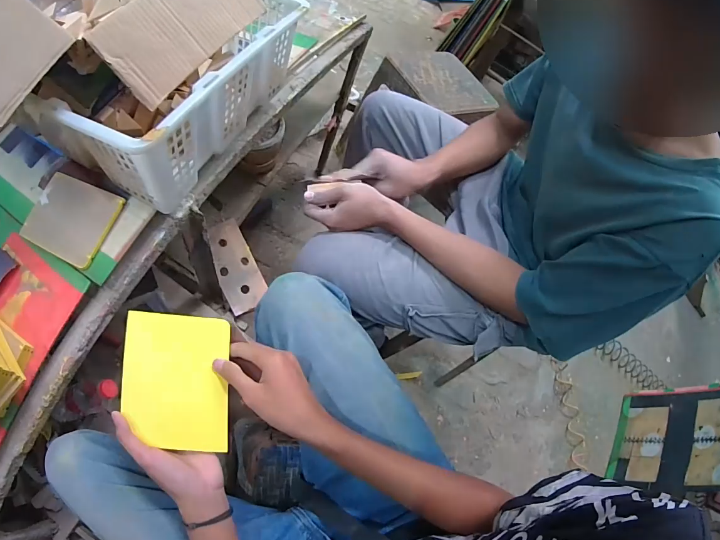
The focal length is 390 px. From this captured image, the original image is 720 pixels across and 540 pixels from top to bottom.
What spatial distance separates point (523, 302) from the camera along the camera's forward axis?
470 mm

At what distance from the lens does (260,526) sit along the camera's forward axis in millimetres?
362

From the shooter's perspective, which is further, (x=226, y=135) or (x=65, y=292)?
(x=226, y=135)

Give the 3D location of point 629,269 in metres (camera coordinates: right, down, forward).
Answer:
(0.294, 0.002, 0.344)

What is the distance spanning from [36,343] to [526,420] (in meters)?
1.36

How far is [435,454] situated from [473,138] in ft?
1.63

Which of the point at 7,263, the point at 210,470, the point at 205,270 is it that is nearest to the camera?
the point at 210,470

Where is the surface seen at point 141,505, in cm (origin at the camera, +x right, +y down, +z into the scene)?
(-22.7, 25.8, 30.9)

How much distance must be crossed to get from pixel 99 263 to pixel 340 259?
32.2 centimetres

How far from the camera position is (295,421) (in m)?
0.33

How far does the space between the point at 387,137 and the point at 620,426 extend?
57.80 inches

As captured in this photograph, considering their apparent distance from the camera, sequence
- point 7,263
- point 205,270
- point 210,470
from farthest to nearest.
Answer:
point 205,270, point 7,263, point 210,470

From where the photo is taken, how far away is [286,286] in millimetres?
454

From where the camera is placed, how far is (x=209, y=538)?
0.944ft

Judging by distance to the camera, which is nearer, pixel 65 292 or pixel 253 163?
pixel 65 292

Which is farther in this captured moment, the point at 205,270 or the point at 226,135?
the point at 205,270

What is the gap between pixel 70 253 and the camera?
0.39 m

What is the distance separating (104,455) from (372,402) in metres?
0.32

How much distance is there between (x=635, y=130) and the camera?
1.123 ft

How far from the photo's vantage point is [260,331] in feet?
1.49

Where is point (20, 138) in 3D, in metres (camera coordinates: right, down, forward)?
(-0.559, -0.218, 0.427)

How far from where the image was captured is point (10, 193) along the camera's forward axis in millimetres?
388

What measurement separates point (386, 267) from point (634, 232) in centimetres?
32.4
